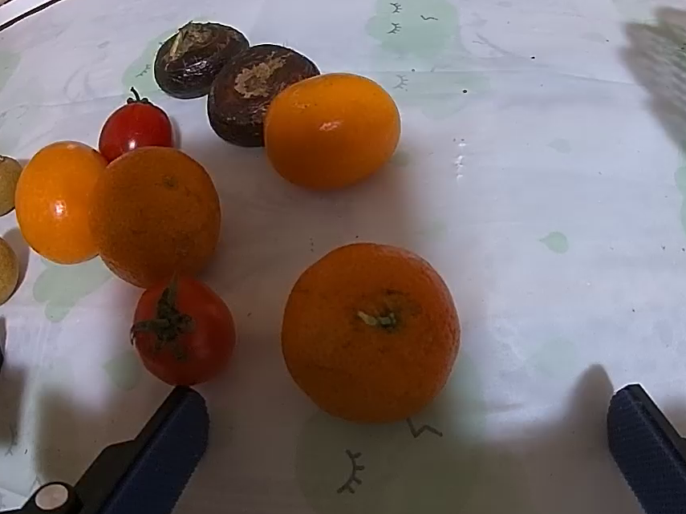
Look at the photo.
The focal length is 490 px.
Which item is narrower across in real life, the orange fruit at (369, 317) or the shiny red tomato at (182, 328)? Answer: the shiny red tomato
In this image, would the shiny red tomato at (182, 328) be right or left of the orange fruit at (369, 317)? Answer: left
